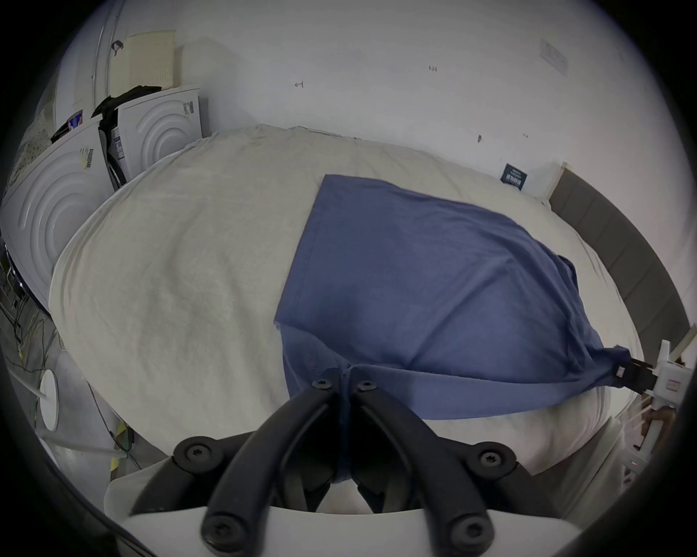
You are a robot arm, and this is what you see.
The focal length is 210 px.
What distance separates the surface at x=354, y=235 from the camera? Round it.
29 centimeters
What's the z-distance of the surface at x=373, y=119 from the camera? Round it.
85 centimeters
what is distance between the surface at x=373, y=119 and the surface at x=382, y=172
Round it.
66 centimeters
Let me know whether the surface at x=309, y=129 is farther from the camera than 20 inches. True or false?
true
